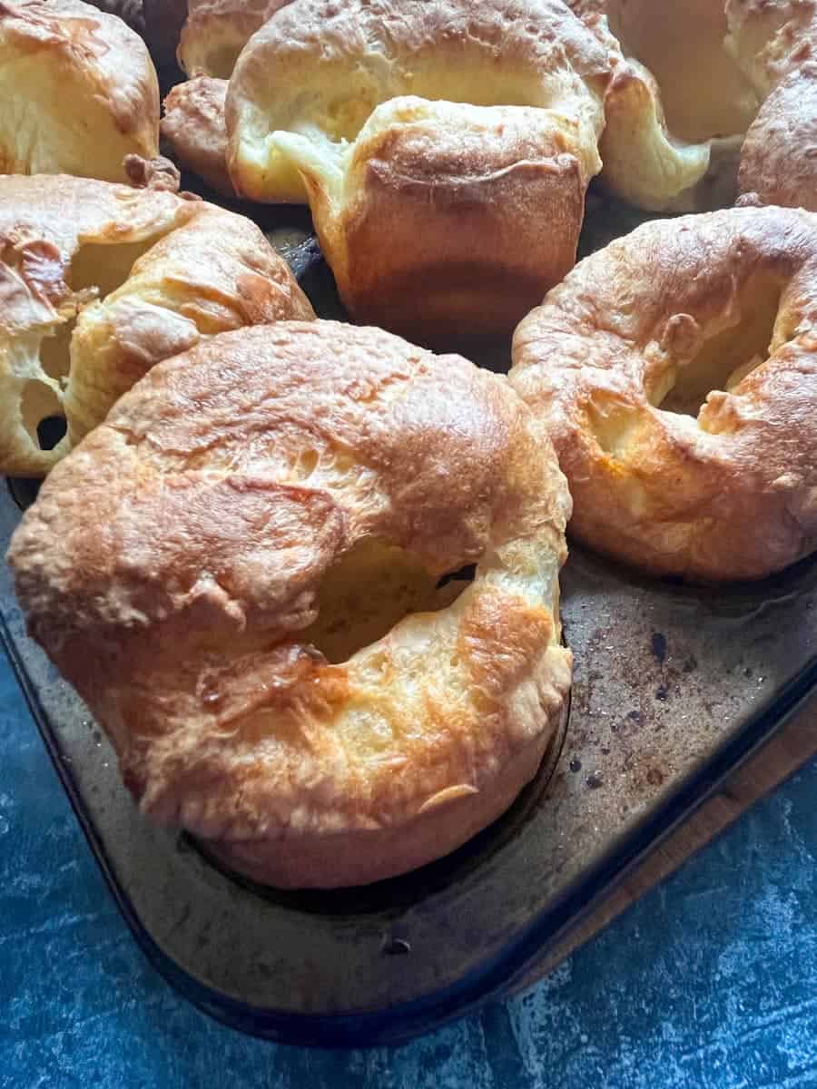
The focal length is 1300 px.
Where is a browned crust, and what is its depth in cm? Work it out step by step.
Position in the image: (249, 571)
Edge pixels: (187, 353), (436, 854)
Apparent size = sqrt((436 - 187)^2 + (854 - 353)^2) = 559 px
True size ≈ 8.8 cm
Depth = focal length * true size / apparent size = 1300 * 8.8 / 559 = 20.5 cm
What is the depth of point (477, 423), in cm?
21.9
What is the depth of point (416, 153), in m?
0.262
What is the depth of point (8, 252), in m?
0.248
